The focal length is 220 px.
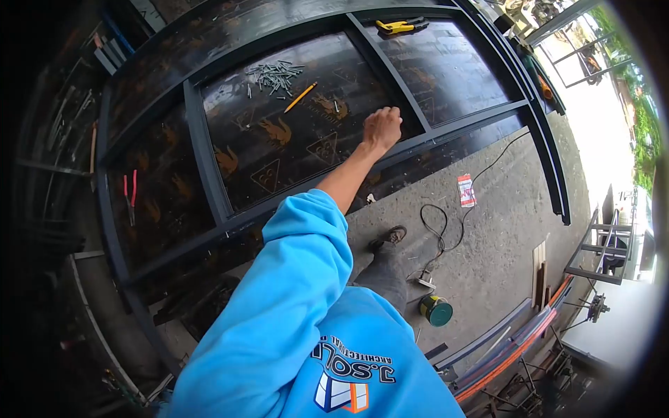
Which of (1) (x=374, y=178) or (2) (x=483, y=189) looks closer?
(1) (x=374, y=178)

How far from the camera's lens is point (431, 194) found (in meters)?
1.303

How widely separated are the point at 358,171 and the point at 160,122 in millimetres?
726

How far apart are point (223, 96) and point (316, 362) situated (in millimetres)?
700

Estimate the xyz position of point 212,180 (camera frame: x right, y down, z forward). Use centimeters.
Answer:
(-32.8, -7.6, 50.7)

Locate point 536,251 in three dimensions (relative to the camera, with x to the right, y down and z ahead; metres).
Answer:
(1.873, 0.408, 1.293)

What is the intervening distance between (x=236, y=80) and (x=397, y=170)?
565mm

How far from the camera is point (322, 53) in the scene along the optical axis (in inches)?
21.36

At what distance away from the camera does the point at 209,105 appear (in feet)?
1.757

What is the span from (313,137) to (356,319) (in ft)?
1.467

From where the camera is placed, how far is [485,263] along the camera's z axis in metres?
1.297

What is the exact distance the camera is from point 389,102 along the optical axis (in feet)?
1.805

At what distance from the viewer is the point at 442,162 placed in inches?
21.87

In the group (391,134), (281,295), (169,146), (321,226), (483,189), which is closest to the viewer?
(281,295)

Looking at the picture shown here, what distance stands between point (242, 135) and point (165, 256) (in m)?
0.474

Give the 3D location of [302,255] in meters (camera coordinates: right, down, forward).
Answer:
(-0.033, 0.048, 0.216)

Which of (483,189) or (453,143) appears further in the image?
(483,189)

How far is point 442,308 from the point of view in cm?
105.8

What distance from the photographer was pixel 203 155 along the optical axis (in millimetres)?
497

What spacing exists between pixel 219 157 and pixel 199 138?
8.6cm

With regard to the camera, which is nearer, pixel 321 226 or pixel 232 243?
pixel 321 226

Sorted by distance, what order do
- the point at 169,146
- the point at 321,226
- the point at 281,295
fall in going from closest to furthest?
the point at 281,295 < the point at 321,226 < the point at 169,146

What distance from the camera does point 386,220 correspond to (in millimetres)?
1301
